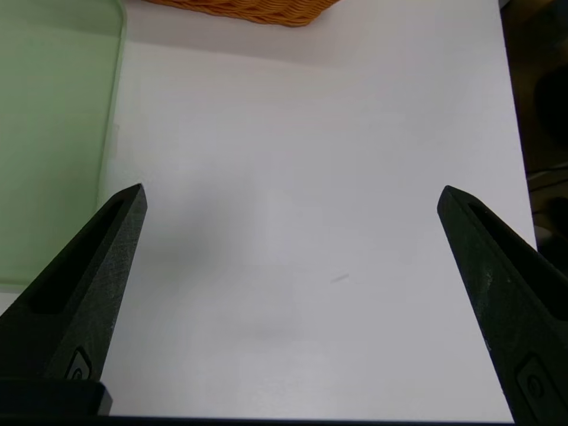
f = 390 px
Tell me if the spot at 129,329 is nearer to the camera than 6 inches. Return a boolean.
false
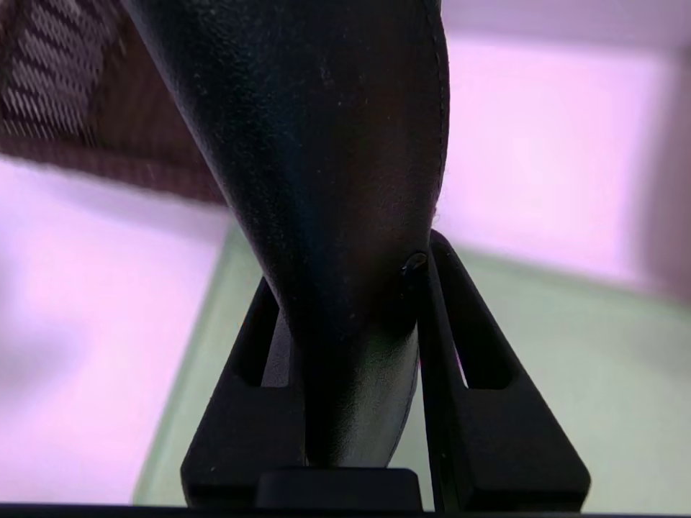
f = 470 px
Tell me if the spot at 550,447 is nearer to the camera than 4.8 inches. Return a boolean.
true
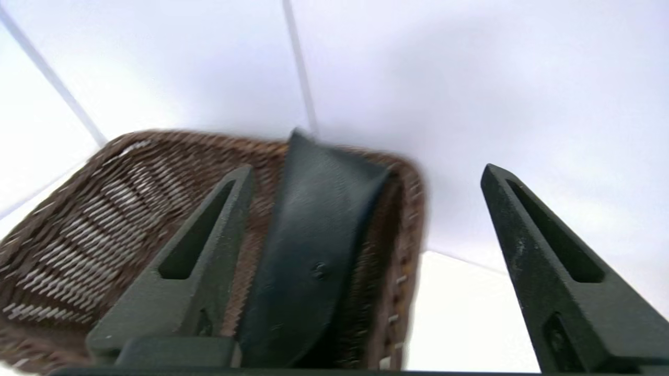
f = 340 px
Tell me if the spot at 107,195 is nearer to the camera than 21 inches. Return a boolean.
true
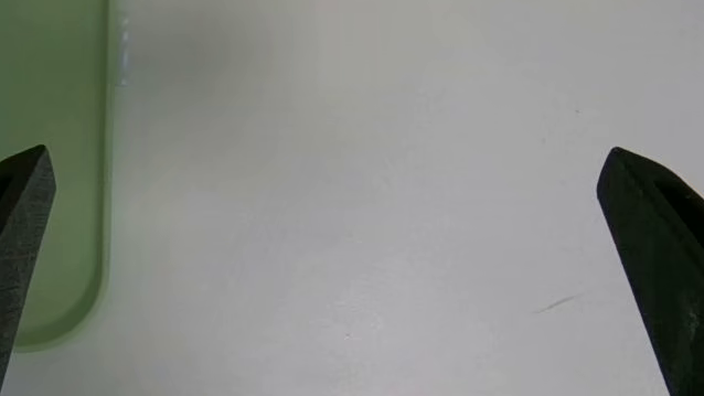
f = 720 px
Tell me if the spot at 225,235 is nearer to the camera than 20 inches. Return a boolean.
true
